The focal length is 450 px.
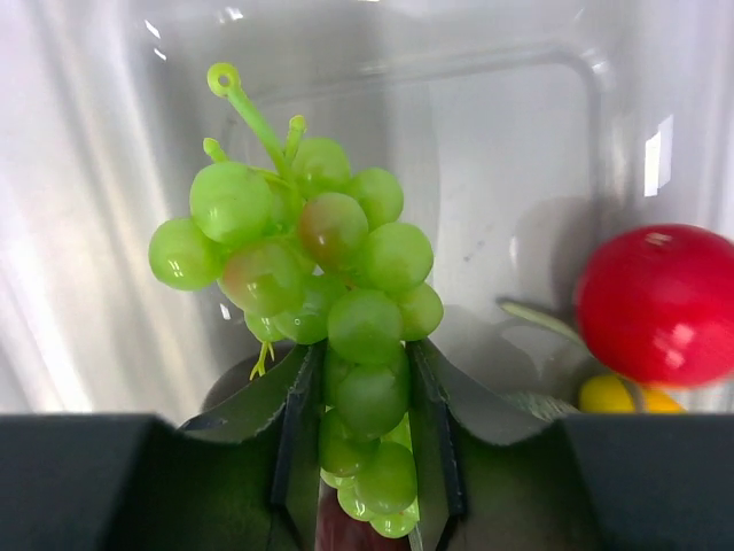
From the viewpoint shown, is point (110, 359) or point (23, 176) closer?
point (23, 176)

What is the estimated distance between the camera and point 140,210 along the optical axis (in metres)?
0.199

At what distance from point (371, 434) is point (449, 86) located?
160 millimetres

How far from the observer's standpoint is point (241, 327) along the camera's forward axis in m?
0.224

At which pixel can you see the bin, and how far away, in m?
(493, 172), 0.221 m

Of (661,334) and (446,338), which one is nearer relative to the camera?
(661,334)

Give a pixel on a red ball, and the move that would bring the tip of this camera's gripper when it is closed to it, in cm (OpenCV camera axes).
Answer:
[660,301], offset (12.3, -1.1, 3.8)

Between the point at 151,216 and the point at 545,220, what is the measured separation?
7.57 inches

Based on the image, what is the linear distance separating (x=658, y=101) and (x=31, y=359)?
0.333 m

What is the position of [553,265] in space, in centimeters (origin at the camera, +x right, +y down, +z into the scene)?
(9.9, -0.8, 24.3)

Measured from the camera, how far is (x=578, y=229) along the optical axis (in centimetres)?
23.9

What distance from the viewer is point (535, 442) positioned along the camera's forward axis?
0.039 meters

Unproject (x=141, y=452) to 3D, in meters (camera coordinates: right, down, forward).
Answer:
(-0.017, 0.013, 0.033)

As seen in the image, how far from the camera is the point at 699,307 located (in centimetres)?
18.1

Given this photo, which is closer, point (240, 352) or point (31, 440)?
point (31, 440)

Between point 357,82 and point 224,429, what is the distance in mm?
170

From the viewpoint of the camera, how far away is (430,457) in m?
0.078

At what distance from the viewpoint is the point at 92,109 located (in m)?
0.183

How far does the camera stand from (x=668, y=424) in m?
0.033
